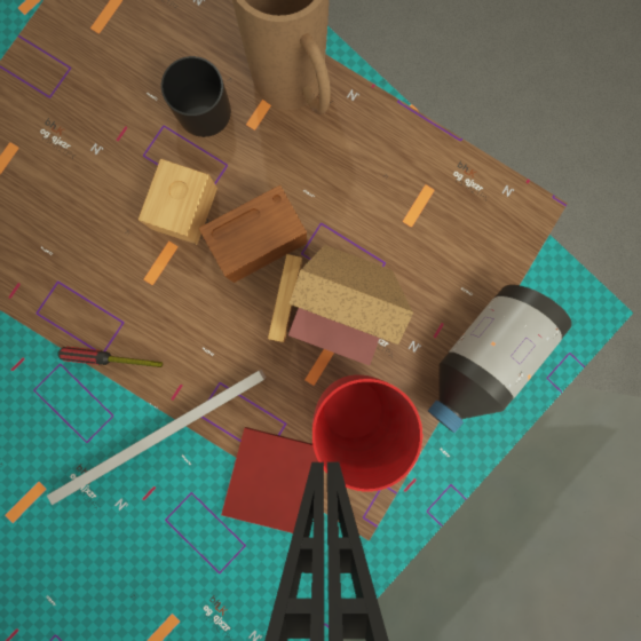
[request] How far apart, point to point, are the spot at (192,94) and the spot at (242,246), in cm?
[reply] 18.1
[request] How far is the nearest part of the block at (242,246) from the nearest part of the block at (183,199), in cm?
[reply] 1.1
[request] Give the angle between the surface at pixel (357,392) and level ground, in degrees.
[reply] 0
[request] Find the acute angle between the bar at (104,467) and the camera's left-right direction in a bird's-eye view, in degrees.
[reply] 30
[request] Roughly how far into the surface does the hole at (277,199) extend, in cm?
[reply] 0.4
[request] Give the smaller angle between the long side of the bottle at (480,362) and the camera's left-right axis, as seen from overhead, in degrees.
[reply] 49
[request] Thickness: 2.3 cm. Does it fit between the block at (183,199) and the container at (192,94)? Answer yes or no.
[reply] yes
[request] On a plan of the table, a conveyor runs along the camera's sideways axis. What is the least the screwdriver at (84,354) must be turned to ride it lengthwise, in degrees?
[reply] 7
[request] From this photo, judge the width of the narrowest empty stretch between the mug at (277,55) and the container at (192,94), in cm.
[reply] 2.9
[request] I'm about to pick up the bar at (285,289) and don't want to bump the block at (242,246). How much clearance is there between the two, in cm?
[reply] 0.5
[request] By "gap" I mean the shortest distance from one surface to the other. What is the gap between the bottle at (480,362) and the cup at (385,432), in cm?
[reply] 3.1
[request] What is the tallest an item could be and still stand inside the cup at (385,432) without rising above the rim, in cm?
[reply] 9.4
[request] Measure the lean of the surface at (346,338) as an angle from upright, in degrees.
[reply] 90
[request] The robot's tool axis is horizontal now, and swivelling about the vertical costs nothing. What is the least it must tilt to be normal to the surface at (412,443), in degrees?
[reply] 1
